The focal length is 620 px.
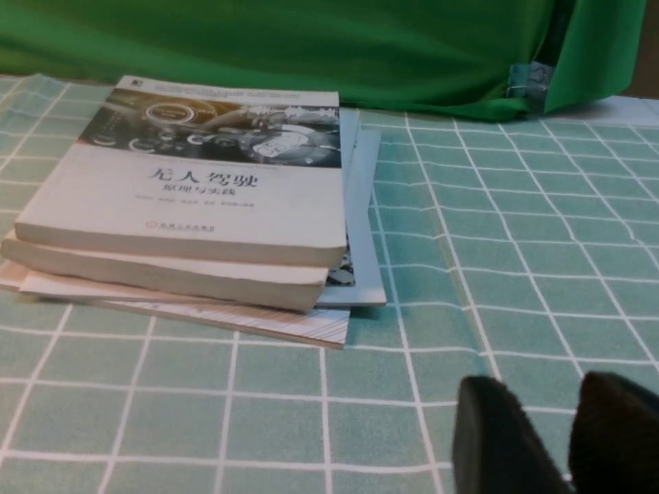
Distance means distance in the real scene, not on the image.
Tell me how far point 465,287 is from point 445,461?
0.132 metres

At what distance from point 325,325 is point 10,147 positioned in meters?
0.319

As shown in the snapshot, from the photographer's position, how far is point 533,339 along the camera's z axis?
0.338m

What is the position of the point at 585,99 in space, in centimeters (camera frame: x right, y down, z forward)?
(23.1, -13.4, 57.4)

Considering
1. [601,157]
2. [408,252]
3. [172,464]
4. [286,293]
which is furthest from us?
[601,157]

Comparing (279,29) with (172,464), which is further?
(279,29)

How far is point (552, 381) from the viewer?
0.313 m

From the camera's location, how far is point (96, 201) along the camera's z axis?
14.22 inches

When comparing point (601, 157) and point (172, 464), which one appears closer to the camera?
point (172, 464)

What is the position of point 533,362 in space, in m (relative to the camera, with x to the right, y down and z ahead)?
(0.105, 0.060, 0.324)

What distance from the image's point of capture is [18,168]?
46.6cm

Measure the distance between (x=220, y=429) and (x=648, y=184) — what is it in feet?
1.278

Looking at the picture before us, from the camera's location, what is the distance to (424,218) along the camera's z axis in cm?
44.2

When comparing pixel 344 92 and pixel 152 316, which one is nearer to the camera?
pixel 152 316

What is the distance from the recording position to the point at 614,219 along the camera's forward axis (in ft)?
1.468

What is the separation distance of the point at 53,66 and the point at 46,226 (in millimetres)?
324

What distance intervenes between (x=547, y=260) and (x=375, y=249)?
0.360 ft

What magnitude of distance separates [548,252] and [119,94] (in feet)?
1.113

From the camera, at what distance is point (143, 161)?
40.2 cm

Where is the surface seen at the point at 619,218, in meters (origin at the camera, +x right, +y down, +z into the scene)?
(0.206, -0.020, 0.450)

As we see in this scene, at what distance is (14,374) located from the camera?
0.301 m

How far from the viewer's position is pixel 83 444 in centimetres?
27.1

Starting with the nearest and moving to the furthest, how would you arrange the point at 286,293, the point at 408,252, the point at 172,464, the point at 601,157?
the point at 172,464 → the point at 286,293 → the point at 408,252 → the point at 601,157
